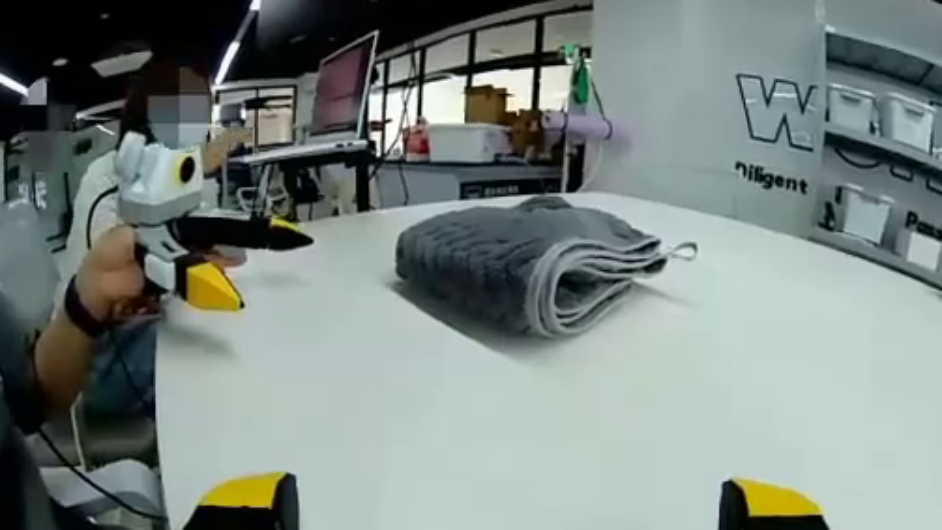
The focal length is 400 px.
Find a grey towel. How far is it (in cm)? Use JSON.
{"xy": [542, 266], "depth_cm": 24.4}
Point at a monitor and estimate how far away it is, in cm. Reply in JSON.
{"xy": [343, 83], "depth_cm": 74.9}
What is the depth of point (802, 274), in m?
0.511
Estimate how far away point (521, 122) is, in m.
2.844
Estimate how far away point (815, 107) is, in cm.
195.3
